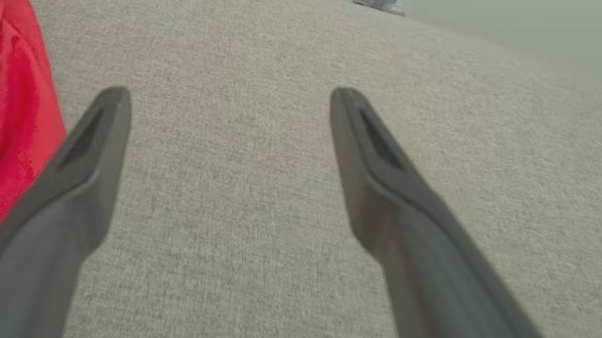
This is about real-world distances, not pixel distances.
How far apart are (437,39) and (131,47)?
238 mm

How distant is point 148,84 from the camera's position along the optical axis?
0.253 m

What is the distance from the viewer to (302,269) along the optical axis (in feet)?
0.714

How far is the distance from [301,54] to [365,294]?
15.8 centimetres

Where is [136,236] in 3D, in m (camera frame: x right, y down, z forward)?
(-0.064, 0.027, 0.198)

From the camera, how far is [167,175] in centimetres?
22.1

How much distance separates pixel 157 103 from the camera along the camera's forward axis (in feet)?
0.807

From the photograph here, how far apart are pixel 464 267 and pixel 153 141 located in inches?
7.03

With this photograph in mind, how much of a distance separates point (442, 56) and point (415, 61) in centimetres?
2.8

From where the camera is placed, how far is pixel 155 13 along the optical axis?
11.66 inches

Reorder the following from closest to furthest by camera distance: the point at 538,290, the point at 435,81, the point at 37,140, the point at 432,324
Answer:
1. the point at 432,324
2. the point at 37,140
3. the point at 538,290
4. the point at 435,81

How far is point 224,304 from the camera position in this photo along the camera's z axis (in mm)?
195

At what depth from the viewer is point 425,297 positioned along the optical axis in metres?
0.076

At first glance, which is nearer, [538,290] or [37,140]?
[37,140]

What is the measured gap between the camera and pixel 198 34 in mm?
296

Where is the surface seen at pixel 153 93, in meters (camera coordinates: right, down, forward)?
(-0.076, -0.038, 0.250)

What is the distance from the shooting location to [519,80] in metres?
0.389

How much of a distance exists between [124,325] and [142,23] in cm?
18.2

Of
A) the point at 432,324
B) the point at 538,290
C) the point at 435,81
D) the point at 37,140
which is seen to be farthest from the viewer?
the point at 435,81

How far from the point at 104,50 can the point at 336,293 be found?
0.170m

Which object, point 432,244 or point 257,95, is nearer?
point 432,244

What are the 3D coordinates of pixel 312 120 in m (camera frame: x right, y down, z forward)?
(0.006, -0.027, 0.279)

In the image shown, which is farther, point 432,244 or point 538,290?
point 538,290
